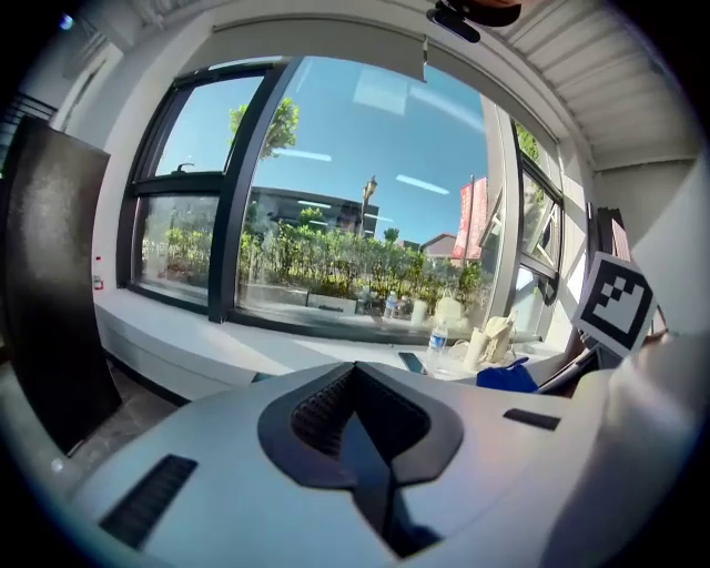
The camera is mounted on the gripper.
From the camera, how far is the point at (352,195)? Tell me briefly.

830 millimetres, roughly.

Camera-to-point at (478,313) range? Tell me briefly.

The depth is 1081 millimetres.

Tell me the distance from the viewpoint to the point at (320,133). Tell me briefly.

Estimated at 747 millimetres.

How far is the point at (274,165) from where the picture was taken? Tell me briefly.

Estimated at 738 millimetres.

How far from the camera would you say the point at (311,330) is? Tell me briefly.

Depth: 794 millimetres.

